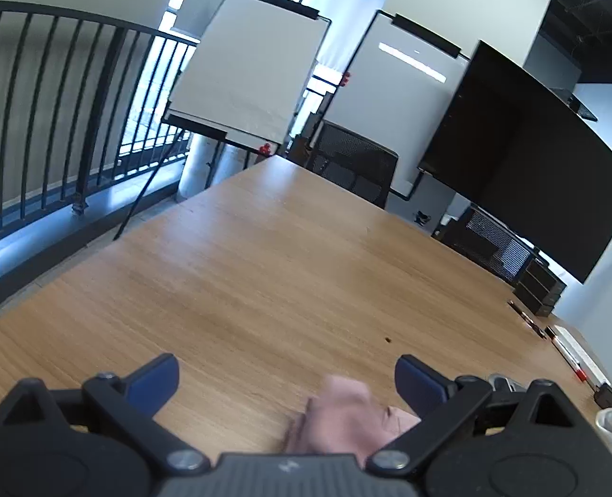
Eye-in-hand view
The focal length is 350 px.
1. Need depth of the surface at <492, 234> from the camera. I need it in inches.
58.1in.
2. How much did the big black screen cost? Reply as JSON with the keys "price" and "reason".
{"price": null, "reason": "The cost of the screen can't be told from the photo."}
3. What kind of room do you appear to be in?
A meeting room or office
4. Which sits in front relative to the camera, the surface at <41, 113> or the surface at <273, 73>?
The surface at <41, 113>.
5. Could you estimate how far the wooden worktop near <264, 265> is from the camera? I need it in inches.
13.9in.
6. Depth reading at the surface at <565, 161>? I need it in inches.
48.4in.
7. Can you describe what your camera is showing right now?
My gripper is over a wooden table with a crumpled pink cloth close by, and there are whiteboards, chairs, a large dark screen and a black railing beyond it.
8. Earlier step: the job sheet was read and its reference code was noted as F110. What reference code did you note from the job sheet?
The reference code I noted was F110.
